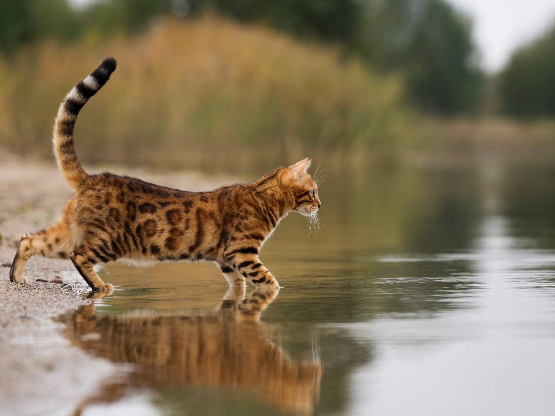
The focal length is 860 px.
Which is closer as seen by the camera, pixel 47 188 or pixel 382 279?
pixel 382 279

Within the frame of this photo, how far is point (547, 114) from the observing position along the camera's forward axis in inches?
2162

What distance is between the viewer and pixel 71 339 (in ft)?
12.3

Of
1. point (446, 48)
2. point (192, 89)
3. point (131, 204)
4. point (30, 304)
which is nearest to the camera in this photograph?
point (30, 304)

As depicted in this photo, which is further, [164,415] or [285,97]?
[285,97]

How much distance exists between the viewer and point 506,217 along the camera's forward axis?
1118cm

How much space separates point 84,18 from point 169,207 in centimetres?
3874

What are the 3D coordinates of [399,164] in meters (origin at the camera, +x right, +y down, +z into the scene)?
(3.70, -1.31, 25.98)

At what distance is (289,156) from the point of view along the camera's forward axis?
21.7 meters

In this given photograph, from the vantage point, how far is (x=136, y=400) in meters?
2.88

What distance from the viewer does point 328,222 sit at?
1041cm

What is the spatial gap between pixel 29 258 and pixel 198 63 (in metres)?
15.4

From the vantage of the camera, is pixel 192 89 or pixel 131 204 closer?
pixel 131 204

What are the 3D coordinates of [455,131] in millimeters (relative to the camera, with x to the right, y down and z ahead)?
(9233, -3999, 44428)

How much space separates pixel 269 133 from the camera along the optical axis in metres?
21.8

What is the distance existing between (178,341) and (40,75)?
632 inches

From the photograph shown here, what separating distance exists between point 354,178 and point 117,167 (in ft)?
18.3

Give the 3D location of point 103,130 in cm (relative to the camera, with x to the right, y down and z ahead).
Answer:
(-373, -167, 1841)

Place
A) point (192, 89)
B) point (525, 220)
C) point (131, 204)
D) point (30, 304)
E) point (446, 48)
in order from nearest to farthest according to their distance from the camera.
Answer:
point (30, 304) < point (131, 204) < point (525, 220) < point (192, 89) < point (446, 48)

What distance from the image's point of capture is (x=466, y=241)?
27.7ft

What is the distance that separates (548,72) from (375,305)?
55.1 metres

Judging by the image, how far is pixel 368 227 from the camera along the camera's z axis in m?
9.83

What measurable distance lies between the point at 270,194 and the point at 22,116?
518 inches
